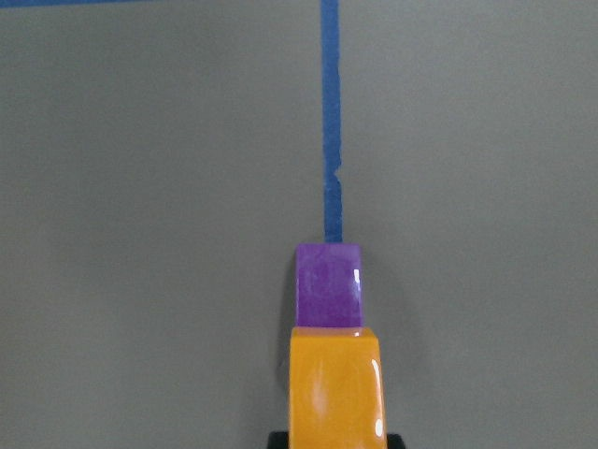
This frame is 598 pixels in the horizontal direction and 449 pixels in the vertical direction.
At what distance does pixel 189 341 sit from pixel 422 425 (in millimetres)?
132

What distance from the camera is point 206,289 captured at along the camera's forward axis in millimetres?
235

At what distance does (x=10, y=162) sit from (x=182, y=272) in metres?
0.115

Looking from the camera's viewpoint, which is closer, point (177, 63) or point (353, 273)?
point (353, 273)

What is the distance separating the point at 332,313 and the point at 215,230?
0.079 meters

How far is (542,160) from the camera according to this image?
23.0 cm

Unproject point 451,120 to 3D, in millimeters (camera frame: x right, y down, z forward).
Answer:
(81, -55, 232)

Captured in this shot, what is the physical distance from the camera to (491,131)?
0.231 meters

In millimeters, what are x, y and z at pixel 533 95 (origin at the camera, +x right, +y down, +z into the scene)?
(125, -68, 231)

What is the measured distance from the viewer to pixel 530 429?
226mm

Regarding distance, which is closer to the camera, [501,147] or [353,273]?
[353,273]

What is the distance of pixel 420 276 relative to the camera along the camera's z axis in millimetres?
231

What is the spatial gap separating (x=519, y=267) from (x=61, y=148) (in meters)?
0.257

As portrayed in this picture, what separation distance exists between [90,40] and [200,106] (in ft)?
0.239

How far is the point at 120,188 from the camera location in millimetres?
238

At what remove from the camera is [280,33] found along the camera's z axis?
0.776ft

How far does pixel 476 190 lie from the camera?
0.231 meters

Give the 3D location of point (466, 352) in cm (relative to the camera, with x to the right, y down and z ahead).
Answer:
(8.8, 6.8, 22.9)

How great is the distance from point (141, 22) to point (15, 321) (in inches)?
7.07

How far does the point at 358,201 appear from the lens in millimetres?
233
